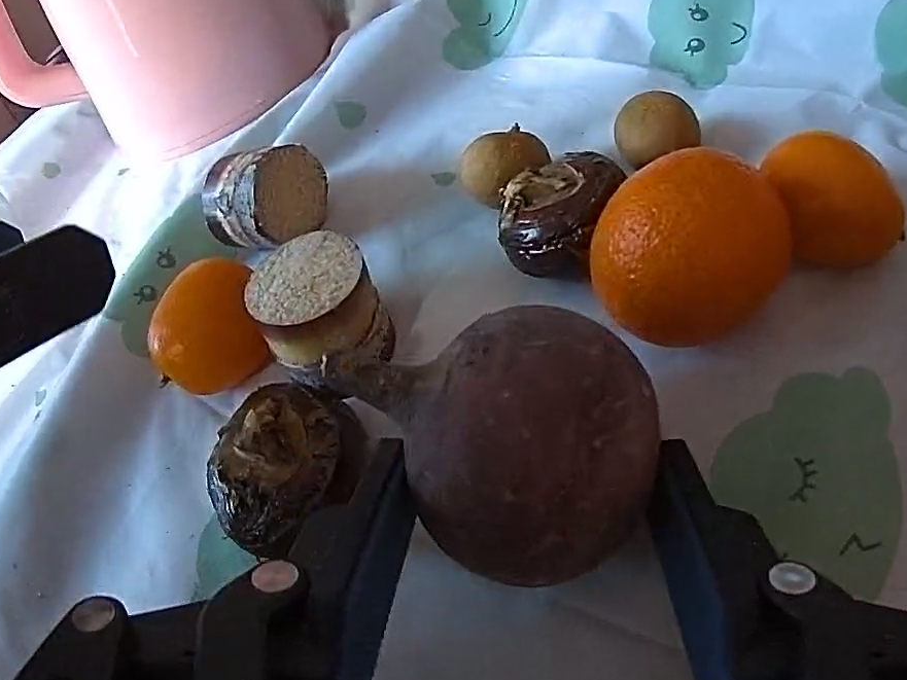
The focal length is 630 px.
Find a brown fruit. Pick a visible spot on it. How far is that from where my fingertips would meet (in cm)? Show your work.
Where the fingertips would meet: pixel (532, 467), depth: about 12.9 cm
Brown fruit: pixel (533, 444), depth: about 9.3 cm
Ahead = object depth - fingertip depth = 9.3 - 12.9 = -3.6 cm
Right of the fingertips: about 0.0 cm
Down from the fingertips: about -1.4 cm
Total distance = sqrt(ahead^2 + right^2 + down^2) = sqrt((-3.6)^2 + 0.0^2 + (-1.4)^2) = 3.9 cm
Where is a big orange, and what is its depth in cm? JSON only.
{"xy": [691, 244], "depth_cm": 12.2}
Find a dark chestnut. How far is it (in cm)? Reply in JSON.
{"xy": [274, 480], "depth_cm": 12.2}
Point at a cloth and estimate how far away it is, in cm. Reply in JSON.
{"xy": [830, 326], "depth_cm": 14.1}
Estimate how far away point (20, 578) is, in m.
0.124
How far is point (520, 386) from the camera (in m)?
0.096
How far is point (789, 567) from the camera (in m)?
0.076
